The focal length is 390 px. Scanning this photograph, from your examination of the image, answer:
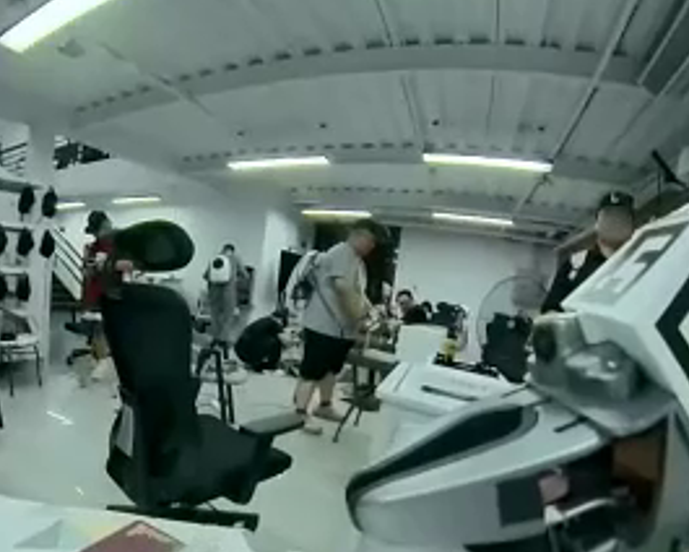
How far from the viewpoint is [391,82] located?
11.021 ft

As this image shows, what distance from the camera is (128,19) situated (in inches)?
91.01

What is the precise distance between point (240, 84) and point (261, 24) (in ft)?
2.020

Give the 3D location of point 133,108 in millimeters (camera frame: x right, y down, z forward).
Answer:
(-1828, -1701, 3327)

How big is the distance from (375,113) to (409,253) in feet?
7.507

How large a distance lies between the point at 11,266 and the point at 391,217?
4.735 m

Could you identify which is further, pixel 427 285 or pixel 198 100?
pixel 427 285

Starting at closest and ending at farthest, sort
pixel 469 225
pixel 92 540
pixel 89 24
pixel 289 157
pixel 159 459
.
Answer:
pixel 92 540
pixel 159 459
pixel 89 24
pixel 289 157
pixel 469 225

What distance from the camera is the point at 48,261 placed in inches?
115.98

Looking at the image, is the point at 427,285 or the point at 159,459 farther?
the point at 427,285

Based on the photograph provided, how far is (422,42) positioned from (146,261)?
263.8 centimetres

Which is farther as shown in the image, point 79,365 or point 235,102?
point 235,102

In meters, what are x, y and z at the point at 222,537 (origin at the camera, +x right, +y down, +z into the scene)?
(-0.134, 0.336, 0.417)

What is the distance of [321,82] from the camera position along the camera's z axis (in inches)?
132.43

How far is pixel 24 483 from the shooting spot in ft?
3.907

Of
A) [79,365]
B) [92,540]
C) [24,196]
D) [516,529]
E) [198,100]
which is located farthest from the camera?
[198,100]

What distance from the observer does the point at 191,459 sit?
0.930 m

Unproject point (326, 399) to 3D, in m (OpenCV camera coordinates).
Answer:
(-0.112, 1.004, 3.202)

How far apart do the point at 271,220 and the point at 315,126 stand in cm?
139.5

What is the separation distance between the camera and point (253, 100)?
366.5 cm

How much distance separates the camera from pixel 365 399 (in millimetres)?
3477

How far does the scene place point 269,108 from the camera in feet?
12.522

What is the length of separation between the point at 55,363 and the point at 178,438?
321.1 centimetres
